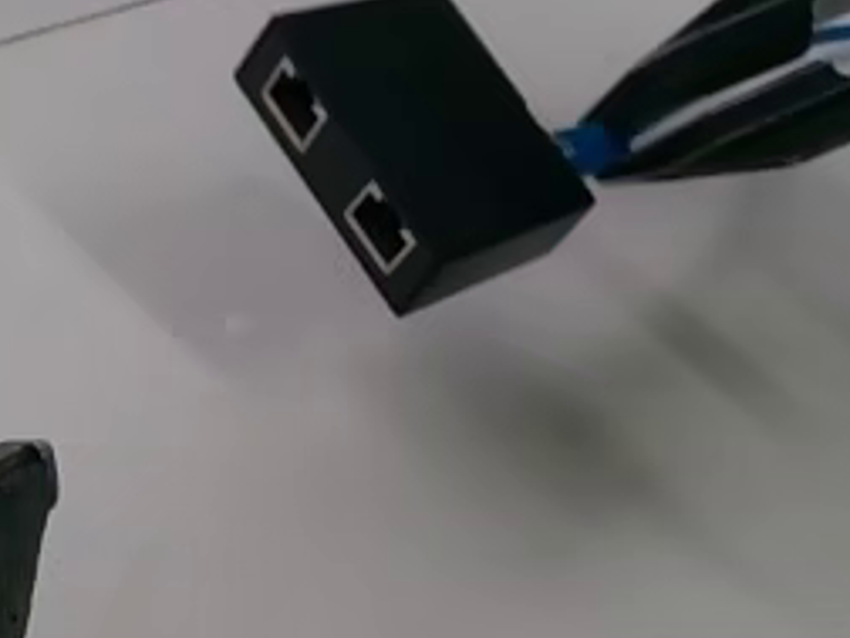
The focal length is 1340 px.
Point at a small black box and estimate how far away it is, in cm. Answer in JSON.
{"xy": [413, 140], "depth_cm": 22.8}
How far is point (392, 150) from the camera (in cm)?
22.5
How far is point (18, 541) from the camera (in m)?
0.091
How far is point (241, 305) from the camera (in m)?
0.249
